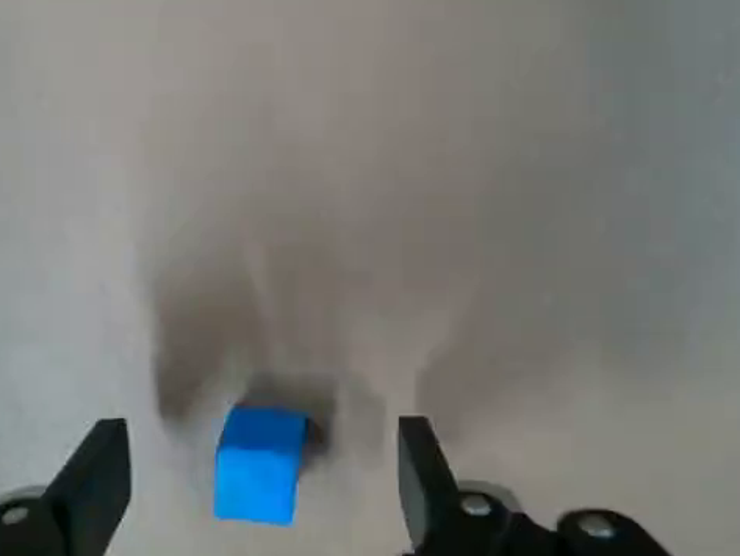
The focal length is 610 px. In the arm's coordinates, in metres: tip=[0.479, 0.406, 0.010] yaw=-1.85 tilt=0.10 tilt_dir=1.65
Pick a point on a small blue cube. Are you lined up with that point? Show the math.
Small blue cube: pixel (260, 465)
Going straight down, the gripper lands at: (267, 432)
Gap right in the picture ~ 0.001 m
Gap up in the picture ~ 0.002 m
Picture right, in the arm's axes = (cos(yaw), sin(yaw)) = (cos(-1.85), sin(-1.85)) = (-0.276, -0.961)
Picture up, in the arm's axes = (-sin(yaw), cos(yaw)) = (0.961, -0.276)
Move = gap right * picture right + gap up * picture up = 0.001 * (-0.276, -0.961) + 0.002 * (0.961, -0.276) = (0.002, -0.002) m
Target = tip + move = (0.479, 0.406) + (0.002, -0.002) = (0.481, 0.404) m
Distance to move = sqrt(0.002**2 + (-0.002)**2) = 0.003 m
Lined up (within 0.02 m)? 0.003 < 0.02, so yes
